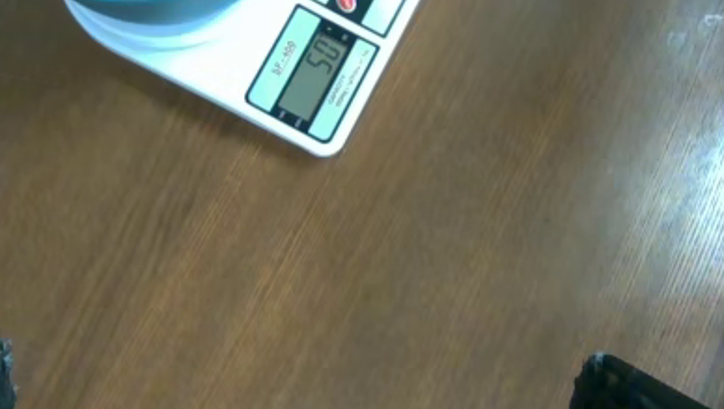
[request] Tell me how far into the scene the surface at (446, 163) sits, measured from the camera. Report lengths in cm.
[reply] 36.4 cm
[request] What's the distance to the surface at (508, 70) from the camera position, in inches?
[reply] 14.8 in
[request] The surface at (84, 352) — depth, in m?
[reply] 0.335 m
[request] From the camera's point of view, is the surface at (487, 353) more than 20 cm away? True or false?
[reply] true
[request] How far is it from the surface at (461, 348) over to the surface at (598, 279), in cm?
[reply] 8.7 cm
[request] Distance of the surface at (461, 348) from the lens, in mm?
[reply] 348 mm
